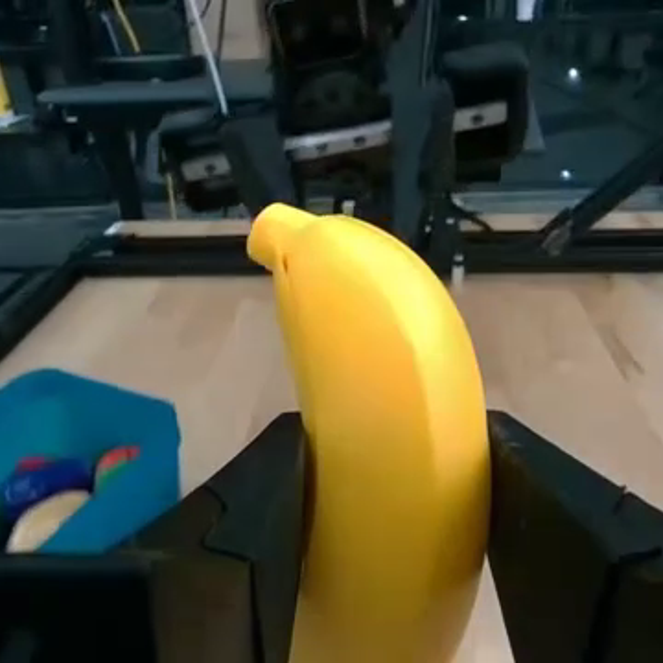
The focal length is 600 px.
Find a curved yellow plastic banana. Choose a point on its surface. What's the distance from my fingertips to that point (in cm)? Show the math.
Where the fingertips would meet: at (384, 441), depth: about 11.0 cm
Curved yellow plastic banana: at (374, 332), depth: about 9.0 cm
Forward = object depth - fingertip depth = 9.0 - 11.0 = -2.0 cm
Right of the fingertips: about -0.3 cm
Down from the fingertips: about -2.0 cm
Total distance = sqrt(forward^2 + right^2 + down^2) = sqrt((-2.0)^2 + (-0.3)^2 + (-2.0)^2) = 2.8 cm
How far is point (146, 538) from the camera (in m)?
0.061
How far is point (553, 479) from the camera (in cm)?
7.7
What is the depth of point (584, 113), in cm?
324.8
